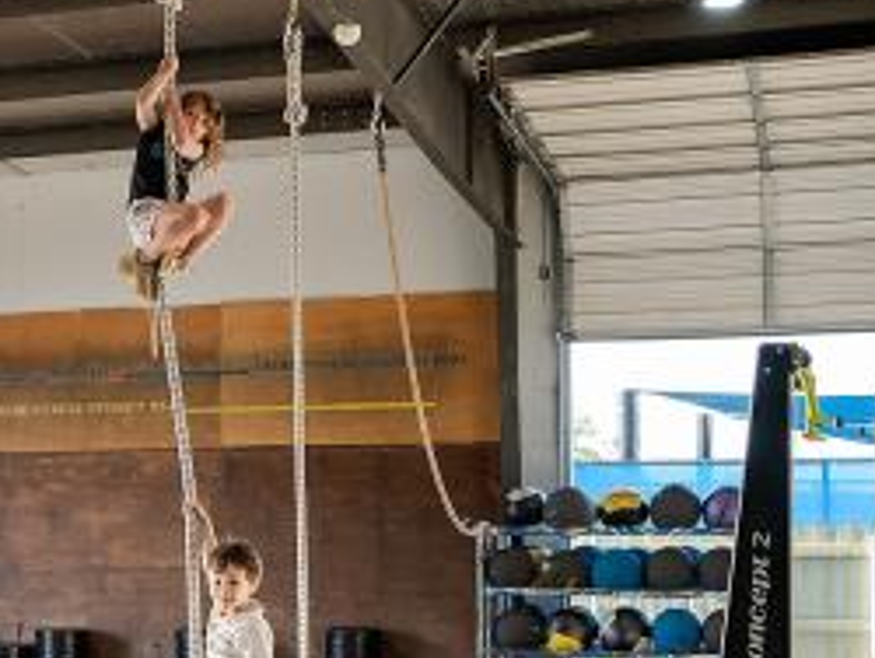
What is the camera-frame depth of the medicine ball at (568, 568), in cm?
992.2
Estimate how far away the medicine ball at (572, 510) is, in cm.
986.7
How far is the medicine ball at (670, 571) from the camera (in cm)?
964.8
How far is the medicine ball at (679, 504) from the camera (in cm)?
967.2
